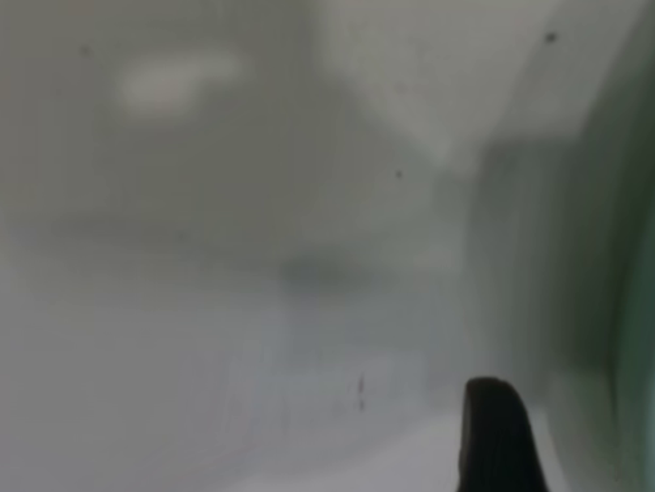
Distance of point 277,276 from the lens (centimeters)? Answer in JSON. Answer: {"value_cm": 14.3}
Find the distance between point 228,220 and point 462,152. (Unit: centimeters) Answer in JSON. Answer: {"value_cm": 4.4}
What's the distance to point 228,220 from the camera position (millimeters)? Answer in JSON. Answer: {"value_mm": 137}
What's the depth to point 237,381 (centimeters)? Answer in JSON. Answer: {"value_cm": 14.8}
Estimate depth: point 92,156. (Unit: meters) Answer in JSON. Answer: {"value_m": 0.127}
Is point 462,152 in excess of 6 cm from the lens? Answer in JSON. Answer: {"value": true}
